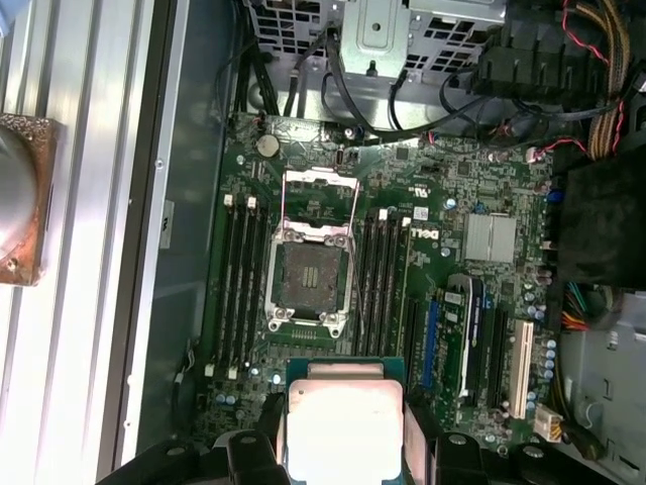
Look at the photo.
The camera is 37.9 cm above the work surface.
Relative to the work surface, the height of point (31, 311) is 0.0 cm.
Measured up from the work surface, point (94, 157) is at 0.0 cm.
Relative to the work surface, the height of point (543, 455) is 27.6 cm.
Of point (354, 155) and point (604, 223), point (604, 223) is higher.
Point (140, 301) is 16.8 cm above the work surface.
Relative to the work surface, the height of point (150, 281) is 16.8 cm.
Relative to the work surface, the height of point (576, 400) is 3.4 cm.
